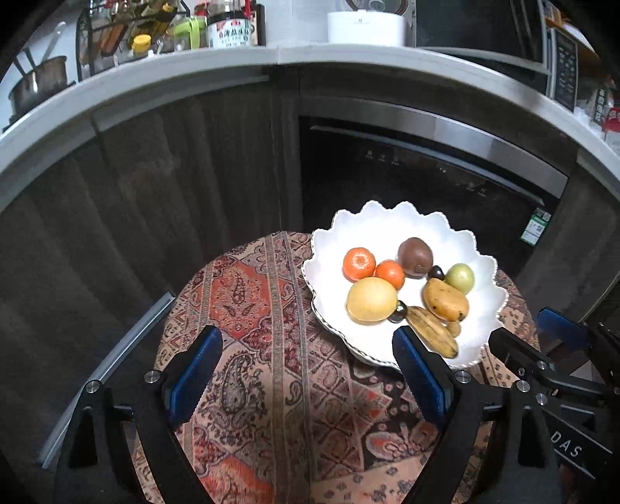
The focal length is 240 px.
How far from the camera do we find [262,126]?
448 millimetres

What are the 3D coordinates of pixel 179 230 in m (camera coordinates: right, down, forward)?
(-0.227, -0.058, 0.382)

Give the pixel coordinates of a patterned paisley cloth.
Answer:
[271,309]

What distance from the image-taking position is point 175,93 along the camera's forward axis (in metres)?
0.25

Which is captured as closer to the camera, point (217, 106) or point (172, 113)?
point (172, 113)

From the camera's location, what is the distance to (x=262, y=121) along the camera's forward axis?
0.44m

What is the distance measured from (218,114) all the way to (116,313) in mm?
390

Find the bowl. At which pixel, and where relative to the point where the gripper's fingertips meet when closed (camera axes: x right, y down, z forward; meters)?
(387, 229), offset (0.135, -0.092, 0.249)

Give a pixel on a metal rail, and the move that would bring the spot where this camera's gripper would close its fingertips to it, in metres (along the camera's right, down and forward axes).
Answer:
(116, 348), offset (-0.350, 0.122, 0.184)

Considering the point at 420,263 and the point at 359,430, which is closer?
the point at 359,430

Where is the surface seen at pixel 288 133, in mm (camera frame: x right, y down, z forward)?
(-43, -307, 504)

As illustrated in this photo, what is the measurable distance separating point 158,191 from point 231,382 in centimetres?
29.9

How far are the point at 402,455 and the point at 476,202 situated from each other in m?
0.45

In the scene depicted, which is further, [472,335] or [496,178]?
[496,178]

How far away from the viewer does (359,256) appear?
0.32 meters

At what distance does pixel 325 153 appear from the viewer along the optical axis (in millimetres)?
498

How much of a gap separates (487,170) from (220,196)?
1.719 feet

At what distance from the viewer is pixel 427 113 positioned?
32.4 cm

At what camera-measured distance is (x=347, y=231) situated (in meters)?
0.36

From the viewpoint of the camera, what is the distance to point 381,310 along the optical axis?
257 mm
